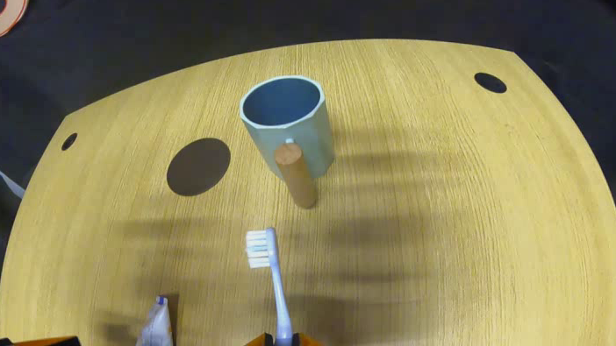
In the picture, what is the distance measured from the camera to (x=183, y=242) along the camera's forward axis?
0.271 metres

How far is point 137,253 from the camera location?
27.2 centimetres

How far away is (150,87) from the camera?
1.593 feet

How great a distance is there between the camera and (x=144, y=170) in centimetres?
34.9

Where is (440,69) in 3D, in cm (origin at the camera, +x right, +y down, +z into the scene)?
(20.3, -18.6, 36.9)

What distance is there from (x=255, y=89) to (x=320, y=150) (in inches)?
3.58

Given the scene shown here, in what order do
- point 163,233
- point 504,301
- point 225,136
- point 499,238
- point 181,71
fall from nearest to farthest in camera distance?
point 504,301 → point 499,238 → point 163,233 → point 225,136 → point 181,71

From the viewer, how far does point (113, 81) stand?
19.04 inches

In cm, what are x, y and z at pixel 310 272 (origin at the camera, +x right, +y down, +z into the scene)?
(0.3, 9.9, 23.3)

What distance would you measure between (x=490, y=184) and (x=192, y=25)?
499 mm

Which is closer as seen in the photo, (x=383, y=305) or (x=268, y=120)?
(x=383, y=305)

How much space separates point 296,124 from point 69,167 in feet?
1.598

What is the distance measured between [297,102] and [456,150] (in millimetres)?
182

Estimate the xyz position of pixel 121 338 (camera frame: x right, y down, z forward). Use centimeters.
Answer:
(-20.7, 20.1, 20.8)

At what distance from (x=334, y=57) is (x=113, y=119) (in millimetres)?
430

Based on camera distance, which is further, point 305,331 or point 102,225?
point 102,225

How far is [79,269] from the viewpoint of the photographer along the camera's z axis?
27.0cm

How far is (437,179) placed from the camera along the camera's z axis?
0.881 ft

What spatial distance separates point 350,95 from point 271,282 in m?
0.278

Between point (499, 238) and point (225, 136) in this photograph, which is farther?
point (225, 136)

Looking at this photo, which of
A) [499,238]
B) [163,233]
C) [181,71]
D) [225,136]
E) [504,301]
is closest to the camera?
[504,301]

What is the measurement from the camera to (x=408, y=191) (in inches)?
10.46

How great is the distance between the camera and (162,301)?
0.214m
